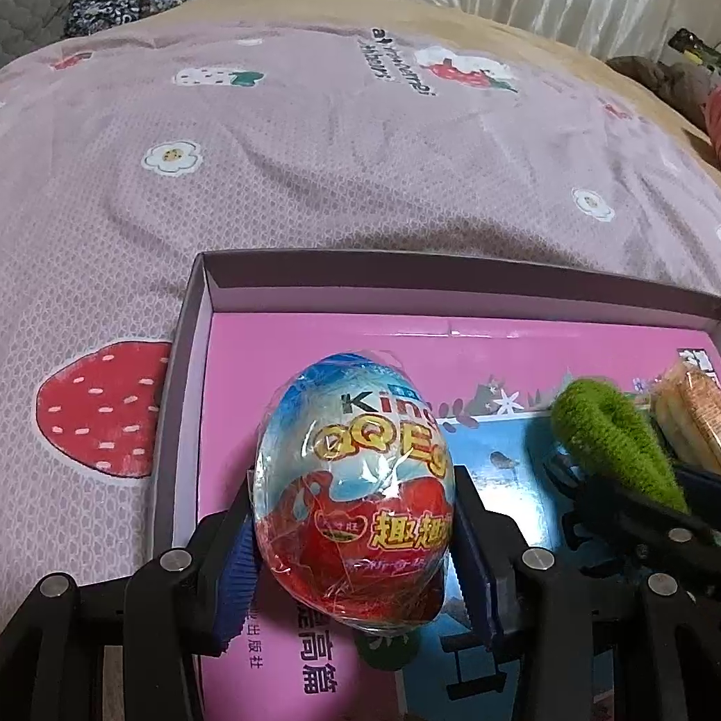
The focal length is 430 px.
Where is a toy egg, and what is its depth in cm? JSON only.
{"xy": [354, 469], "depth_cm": 8.8}
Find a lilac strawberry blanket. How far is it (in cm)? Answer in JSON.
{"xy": [7, 271], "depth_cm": 15.3}
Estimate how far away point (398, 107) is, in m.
0.286
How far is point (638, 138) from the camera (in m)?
0.407
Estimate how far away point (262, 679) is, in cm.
9.6
